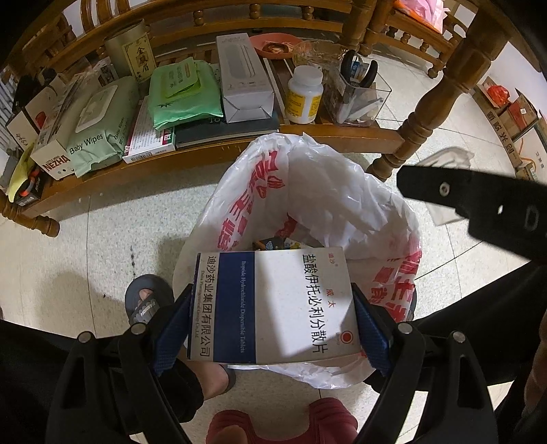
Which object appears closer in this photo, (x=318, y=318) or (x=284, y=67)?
(x=318, y=318)

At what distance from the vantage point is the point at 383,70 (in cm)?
68.3

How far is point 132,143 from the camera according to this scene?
0.798 feet

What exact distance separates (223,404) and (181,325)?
0.403m

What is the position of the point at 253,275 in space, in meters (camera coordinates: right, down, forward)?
(-0.009, 0.023, 0.105)

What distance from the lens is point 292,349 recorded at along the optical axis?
0.271 ft

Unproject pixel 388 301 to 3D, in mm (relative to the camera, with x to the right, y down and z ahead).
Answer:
(129, 79, 195)

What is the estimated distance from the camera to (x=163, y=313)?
0.081 meters

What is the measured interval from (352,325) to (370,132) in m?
0.330

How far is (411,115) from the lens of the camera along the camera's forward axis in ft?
0.886

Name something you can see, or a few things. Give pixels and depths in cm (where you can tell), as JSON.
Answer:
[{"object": "low wooden shelf", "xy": [219, 150], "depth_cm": 28.1}, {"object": "white carton", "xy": [243, 79], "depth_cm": 22.8}, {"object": "pill bottle", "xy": [304, 96], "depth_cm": 23.6}, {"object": "red stool", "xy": [334, 422]}, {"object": "green wipes pack", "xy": [185, 92], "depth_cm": 22.7}]

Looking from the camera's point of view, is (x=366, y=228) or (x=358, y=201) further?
(x=366, y=228)

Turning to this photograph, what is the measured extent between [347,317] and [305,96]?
264mm

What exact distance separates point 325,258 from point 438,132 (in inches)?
36.31

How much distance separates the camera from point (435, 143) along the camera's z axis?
566 mm

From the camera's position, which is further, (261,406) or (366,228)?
(261,406)

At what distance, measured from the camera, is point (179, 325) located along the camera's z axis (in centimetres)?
8.4

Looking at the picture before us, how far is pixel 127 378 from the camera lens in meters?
0.042
